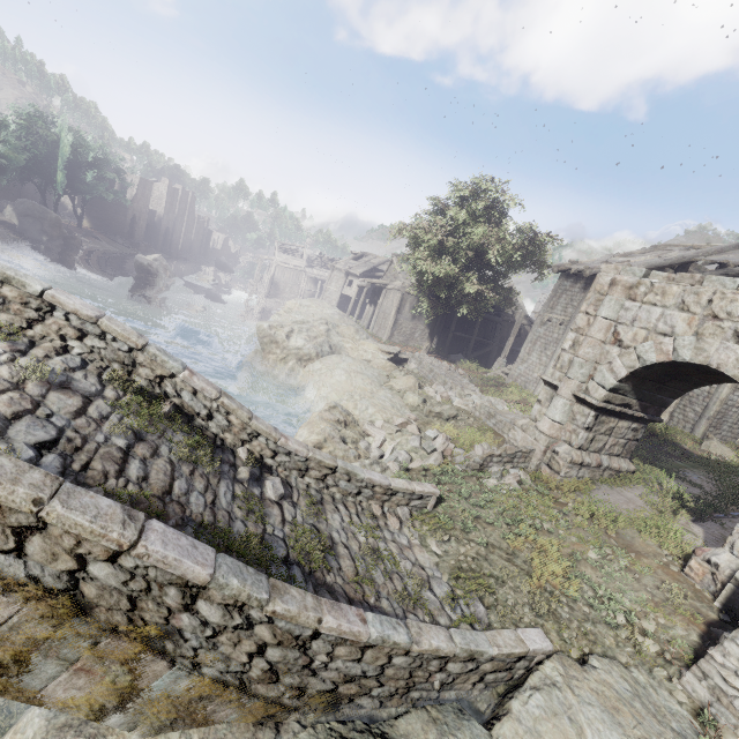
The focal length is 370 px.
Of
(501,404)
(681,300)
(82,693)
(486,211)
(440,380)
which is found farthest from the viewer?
(486,211)

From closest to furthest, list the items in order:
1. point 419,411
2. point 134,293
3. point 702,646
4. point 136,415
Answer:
1. point 136,415
2. point 702,646
3. point 419,411
4. point 134,293

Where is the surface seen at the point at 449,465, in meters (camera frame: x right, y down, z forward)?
(2.46, 2.96, 11.34)

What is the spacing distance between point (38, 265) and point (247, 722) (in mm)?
34973

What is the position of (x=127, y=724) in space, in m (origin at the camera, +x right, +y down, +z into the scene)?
(-2.42, 3.55, 3.69)

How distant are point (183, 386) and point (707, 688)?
9.50m

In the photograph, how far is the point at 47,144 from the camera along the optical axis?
131ft

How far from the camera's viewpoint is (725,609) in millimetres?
6871

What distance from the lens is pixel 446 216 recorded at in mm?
25938

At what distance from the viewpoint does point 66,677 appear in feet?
10.9

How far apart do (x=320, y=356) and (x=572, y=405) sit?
42.0ft

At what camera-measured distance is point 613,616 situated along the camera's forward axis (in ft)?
22.2

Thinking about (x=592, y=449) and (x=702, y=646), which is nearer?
(x=702, y=646)

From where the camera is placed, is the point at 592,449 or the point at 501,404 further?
the point at 501,404

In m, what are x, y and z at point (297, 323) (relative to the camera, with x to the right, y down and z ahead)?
(-4.24, -2.68, 21.70)

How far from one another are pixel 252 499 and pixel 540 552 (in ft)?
21.1

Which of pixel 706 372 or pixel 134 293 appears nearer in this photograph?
pixel 706 372

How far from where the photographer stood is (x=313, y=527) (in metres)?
6.63

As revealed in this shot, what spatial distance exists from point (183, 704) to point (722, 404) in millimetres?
22618

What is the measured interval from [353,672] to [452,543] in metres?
4.15

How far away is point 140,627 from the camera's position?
342 centimetres

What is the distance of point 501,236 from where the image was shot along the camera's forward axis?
22.5m

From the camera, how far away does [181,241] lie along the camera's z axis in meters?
77.3
